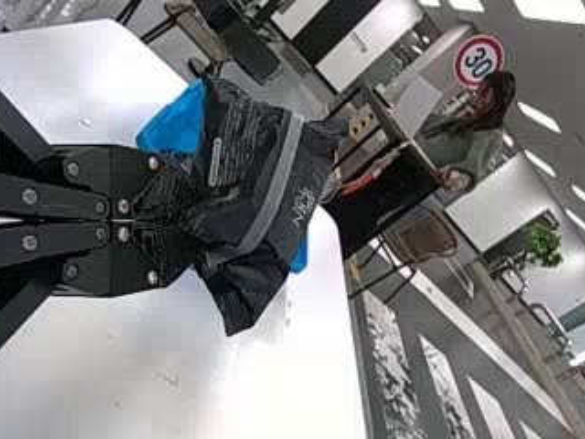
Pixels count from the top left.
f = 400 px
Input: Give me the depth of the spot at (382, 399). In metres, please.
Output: 2.069 m.
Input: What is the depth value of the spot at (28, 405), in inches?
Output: The spot at (28, 405) sits about 10.4 in away.
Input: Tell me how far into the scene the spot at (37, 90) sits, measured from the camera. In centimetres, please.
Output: Roughly 45.5 cm.
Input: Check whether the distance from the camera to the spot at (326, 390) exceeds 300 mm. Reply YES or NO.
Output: YES.
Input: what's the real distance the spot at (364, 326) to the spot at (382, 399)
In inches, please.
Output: My estimate is 19.4 in.
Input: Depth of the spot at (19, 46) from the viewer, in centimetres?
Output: 47.8 cm, roughly.
